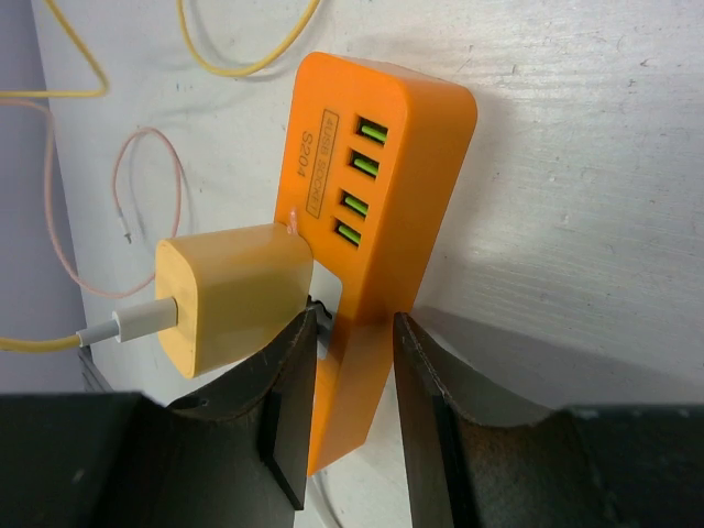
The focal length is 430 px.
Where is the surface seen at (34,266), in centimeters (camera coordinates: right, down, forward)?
(-42.7, -0.5, 55.9)

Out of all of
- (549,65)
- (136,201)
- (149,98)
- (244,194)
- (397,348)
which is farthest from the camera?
(136,201)

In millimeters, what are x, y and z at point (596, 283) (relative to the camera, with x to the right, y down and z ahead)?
(61, 3, 111)

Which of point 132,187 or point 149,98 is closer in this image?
point 149,98

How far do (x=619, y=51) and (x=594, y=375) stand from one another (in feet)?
0.266

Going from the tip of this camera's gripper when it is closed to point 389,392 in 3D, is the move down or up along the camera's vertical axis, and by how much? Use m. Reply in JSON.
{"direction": "down", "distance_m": 0.031}

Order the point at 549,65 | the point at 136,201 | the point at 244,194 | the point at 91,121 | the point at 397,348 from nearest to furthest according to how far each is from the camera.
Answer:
the point at 549,65
the point at 397,348
the point at 244,194
the point at 136,201
the point at 91,121

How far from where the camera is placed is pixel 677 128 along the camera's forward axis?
94mm

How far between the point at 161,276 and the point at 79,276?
0.530 metres

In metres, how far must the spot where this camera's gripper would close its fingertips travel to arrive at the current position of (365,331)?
0.007

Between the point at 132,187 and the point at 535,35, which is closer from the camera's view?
the point at 535,35

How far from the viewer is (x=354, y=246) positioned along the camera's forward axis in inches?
5.09

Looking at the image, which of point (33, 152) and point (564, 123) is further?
point (33, 152)

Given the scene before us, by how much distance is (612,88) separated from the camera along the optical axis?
101 millimetres

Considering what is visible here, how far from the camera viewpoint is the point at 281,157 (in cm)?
19.8

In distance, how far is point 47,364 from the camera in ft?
1.972

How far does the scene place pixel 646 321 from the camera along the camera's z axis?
10.5 cm

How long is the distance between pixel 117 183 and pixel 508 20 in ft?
1.189

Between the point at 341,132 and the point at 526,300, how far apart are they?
2.84 inches

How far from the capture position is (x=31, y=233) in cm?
54.8

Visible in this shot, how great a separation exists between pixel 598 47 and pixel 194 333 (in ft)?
0.423

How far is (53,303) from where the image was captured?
585mm

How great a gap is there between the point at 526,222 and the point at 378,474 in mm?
131

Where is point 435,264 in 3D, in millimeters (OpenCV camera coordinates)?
(25, -2, 147)

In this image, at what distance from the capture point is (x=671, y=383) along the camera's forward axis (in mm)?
103

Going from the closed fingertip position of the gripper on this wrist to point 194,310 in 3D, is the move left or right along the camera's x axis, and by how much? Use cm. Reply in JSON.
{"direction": "left", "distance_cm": 4.6}

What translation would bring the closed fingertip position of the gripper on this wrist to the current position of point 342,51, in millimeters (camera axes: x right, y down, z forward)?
(-5, -99, 9)
